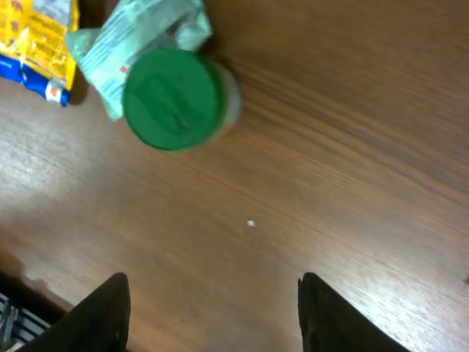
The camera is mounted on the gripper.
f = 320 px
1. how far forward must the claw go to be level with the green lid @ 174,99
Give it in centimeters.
Approximately 13 centimeters.
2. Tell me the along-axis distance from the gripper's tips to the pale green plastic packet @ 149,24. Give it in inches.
It's 8 inches.
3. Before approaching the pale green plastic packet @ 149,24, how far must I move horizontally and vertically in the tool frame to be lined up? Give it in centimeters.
You'd move 5 centimeters to the left and 8 centimeters up.
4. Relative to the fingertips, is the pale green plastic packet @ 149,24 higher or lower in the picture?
The pale green plastic packet @ 149,24 is higher in the picture.
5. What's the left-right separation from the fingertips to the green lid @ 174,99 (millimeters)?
That's 23 millimeters to the left.
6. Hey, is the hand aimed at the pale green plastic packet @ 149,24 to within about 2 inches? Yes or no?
No
